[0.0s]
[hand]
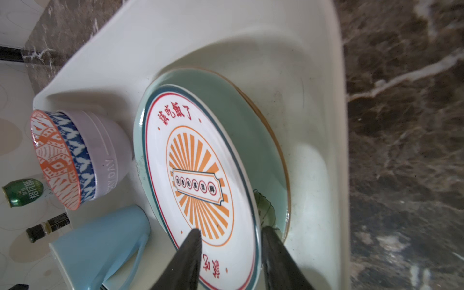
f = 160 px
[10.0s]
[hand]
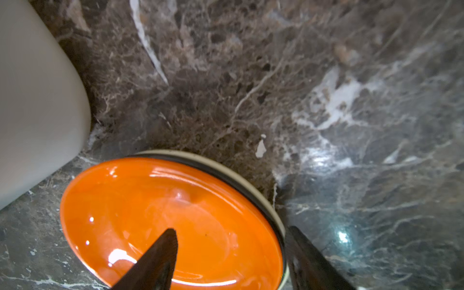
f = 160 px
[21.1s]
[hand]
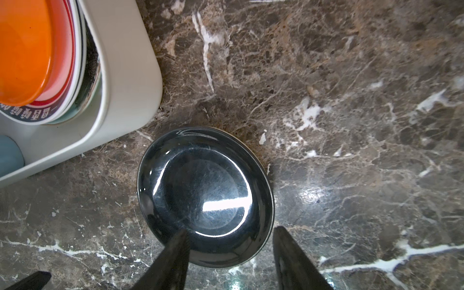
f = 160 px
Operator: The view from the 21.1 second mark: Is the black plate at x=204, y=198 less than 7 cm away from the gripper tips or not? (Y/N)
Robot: N
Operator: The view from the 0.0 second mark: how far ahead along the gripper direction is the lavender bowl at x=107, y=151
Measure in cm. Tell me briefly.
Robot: The lavender bowl at x=107, y=151: 11.2 cm.
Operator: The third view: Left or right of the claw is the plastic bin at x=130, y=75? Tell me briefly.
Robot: Left!
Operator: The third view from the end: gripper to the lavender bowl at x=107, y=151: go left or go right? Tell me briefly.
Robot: Left for the lavender bowl at x=107, y=151.
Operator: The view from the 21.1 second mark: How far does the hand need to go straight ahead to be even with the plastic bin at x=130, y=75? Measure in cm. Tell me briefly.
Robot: Something like 6.7 cm.
